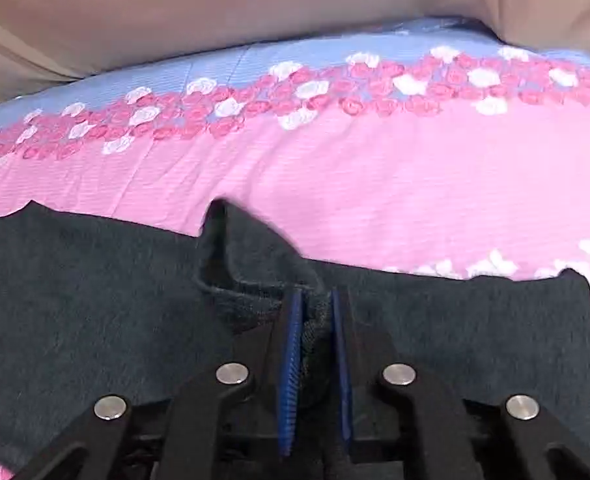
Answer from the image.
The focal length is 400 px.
Query: In this picture, how far from the camera is pixel x=97, y=100?
Result: about 48.2 cm
Query: Work out how much farther pixel x=46, y=131 lies from the camera than pixel x=162, y=149 does.
Result: about 7.4 cm
Query: Pixel x=46, y=131 to pixel x=32, y=333, how far?
Result: about 33.3 cm
Query: In this picture, how far from the camera is pixel x=527, y=169?
Result: about 29.0 cm
Query: Give me the depth of pixel x=124, y=239.
Result: about 28.0 cm
